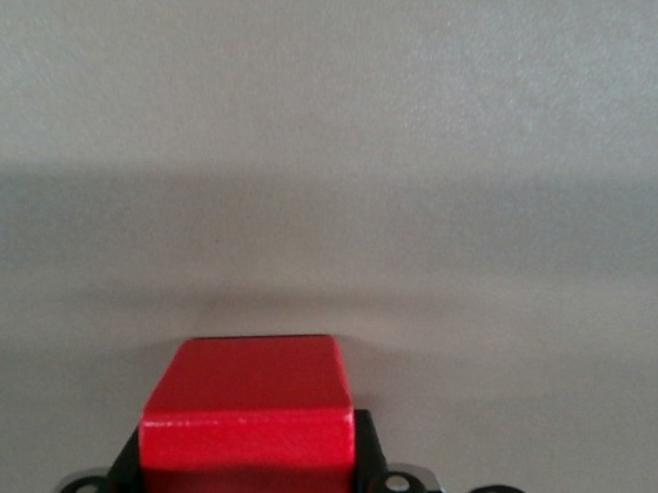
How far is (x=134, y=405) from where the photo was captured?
162mm

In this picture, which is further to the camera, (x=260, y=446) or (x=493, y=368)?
(x=493, y=368)

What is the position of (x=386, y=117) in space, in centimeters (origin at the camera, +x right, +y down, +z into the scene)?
(1.6, -3.7, 15.2)

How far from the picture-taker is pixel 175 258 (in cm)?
15.4

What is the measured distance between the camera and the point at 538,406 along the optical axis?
0.564ft

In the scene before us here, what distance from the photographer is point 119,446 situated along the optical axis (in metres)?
0.164

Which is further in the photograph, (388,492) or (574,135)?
(574,135)

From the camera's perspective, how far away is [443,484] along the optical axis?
0.174 metres

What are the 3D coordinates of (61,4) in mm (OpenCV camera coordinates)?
(-73, -66, 139)

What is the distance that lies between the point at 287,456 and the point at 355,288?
0.177ft

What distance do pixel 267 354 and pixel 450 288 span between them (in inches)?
2.27

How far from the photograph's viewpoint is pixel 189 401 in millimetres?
127

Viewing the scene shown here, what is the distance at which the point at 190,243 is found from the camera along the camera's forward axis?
0.154 m

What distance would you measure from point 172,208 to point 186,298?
0.027 m

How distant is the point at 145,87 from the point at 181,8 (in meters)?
0.023

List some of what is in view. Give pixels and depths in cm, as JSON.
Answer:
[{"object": "red block", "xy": [244, 412], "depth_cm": 12.3}]

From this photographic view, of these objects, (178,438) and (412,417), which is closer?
(178,438)

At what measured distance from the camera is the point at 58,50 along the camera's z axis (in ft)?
0.463
